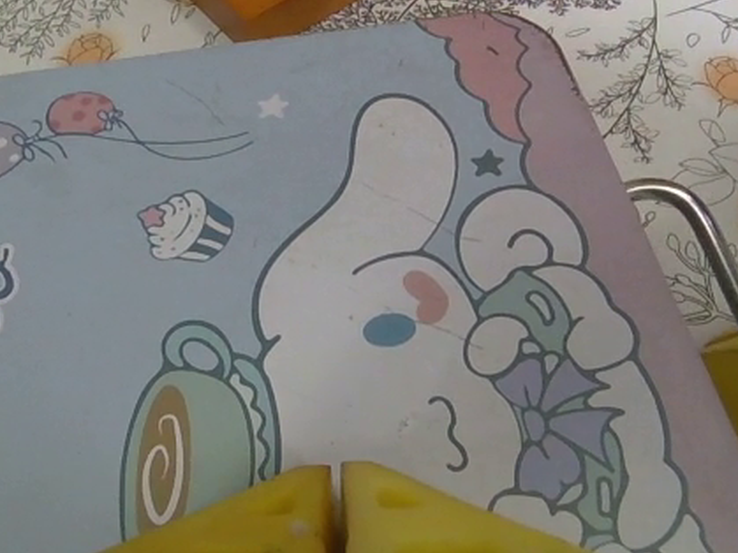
### What's the spatial distance between the spot at column 360, row 104 and the spot at column 13, row 532?
A. 47 millimetres
B. 175 millimetres
C. 91 millimetres
D. 339 millimetres
C. 91 millimetres

### Tell me if the spot at column 13, row 532 is farther away than the spot at column 360, row 104.
A. No
B. Yes
A. No

### How far away does the spot at column 280, row 486 sit from the point where this was shot?
A. 175 millimetres
B. 85 millimetres
C. 122 millimetres
B. 85 millimetres

### distance from camera to the spot at column 354, row 546?
A. 32 millimetres
B. 71 millimetres
C. 106 millimetres
D. 48 millimetres
B. 71 millimetres

### What distance is the spot at column 367, row 303 from the camera at?
A. 58 millimetres
B. 394 millimetres
C. 110 millimetres
D. 209 millimetres
C. 110 millimetres

### What is the depth value of the spot at column 270, row 166?
A. 122 millimetres
B. 211 millimetres
A. 122 millimetres

### distance camera the spot at column 300, row 328
A. 61 millimetres
B. 192 millimetres
C. 108 millimetres
D. 34 millimetres
C. 108 millimetres

